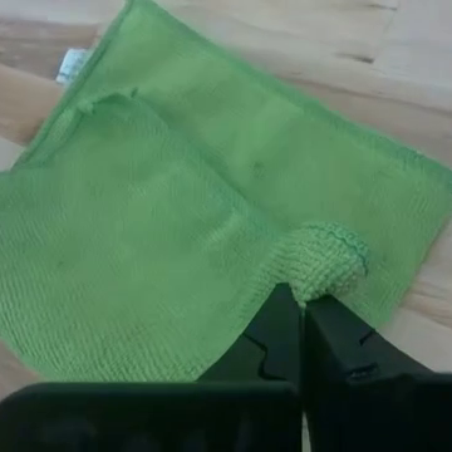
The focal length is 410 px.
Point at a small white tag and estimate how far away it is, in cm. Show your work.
Pixel: (77, 55)
Opposite edges: (62, 83), (79, 49)
Apparent span = √((79 - 62)² + (83 - 49)²) = 38 px
True span ≈ 2.3 cm
Depth = focal length · true span / apparent span = 410 · 2.3 / 38 = 24.8 cm
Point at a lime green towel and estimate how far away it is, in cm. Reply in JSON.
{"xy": [193, 190], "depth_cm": 18.3}
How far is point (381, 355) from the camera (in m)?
0.066
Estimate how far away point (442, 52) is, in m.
0.167
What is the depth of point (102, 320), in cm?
17.7
